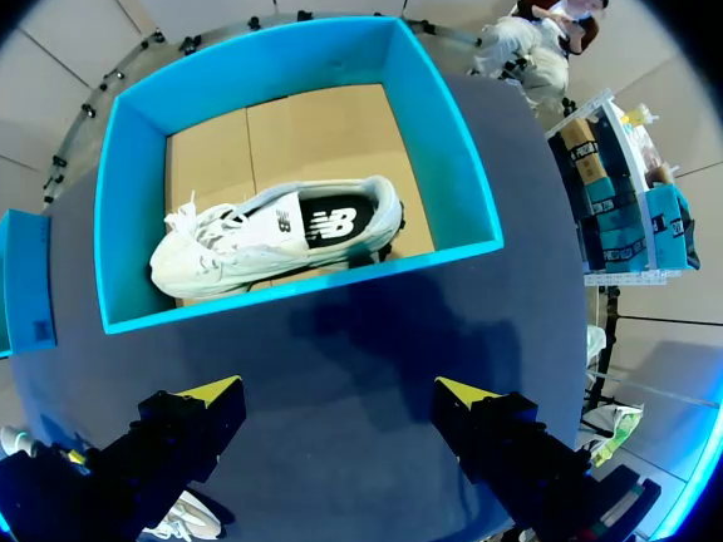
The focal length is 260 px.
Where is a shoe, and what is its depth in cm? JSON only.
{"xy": [298, 227], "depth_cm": 21.4}
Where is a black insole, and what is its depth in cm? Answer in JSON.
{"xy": [334, 218], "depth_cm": 27.4}
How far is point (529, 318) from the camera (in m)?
0.326
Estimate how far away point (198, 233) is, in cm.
22.9
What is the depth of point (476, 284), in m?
0.325
